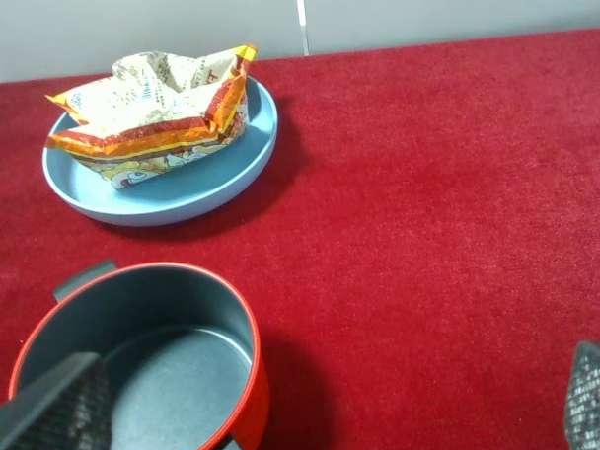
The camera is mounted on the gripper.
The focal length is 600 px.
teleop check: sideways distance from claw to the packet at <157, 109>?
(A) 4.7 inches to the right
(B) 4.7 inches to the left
B
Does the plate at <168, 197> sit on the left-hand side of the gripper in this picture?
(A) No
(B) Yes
B
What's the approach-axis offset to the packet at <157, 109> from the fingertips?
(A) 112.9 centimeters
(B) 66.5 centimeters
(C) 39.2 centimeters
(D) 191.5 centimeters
C
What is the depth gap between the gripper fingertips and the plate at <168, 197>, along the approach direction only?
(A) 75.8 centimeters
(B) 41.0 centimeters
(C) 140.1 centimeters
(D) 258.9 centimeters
B
